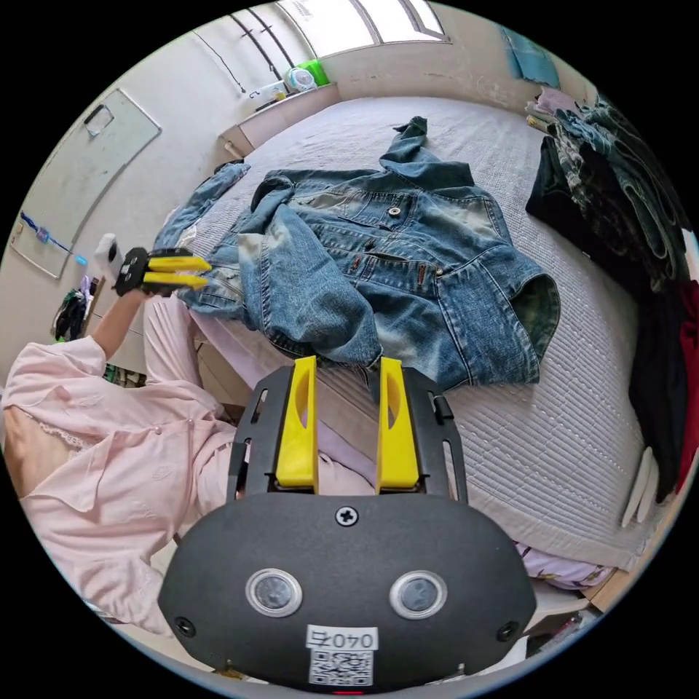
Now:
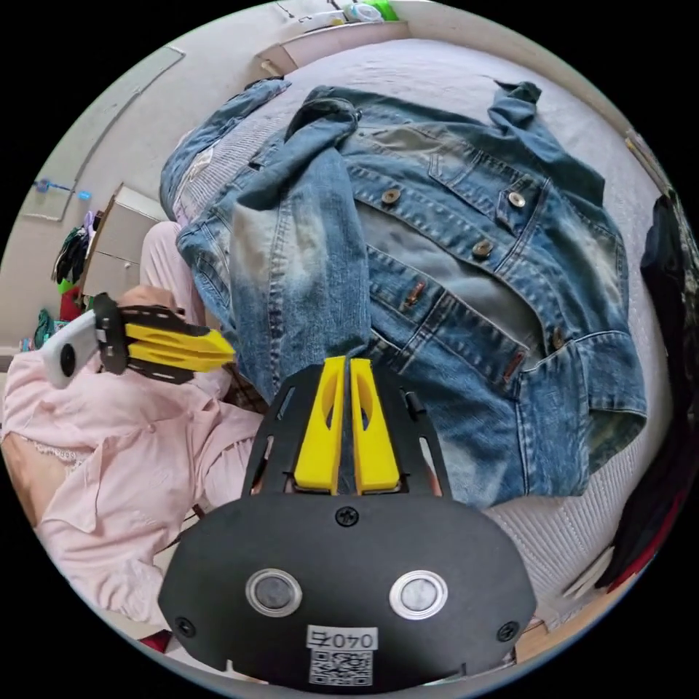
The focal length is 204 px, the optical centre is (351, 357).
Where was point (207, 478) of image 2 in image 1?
[200, 477]
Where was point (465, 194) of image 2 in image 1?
[361, 220]
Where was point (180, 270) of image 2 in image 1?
[178, 322]
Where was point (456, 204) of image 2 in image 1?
[355, 226]
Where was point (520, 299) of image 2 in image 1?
[395, 257]
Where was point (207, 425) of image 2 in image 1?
[205, 432]
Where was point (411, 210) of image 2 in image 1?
[328, 237]
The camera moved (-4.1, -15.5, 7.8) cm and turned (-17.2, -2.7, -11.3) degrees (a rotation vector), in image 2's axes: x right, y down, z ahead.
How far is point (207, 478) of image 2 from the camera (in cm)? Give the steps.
In image 1: (200, 477)
Lens distortion: too large to triangulate
Depth by eye ≈ 29.9 cm
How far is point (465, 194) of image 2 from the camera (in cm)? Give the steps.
In image 1: (361, 220)
Lens distortion: too large to triangulate
Depth by eye ≈ 17.3 cm
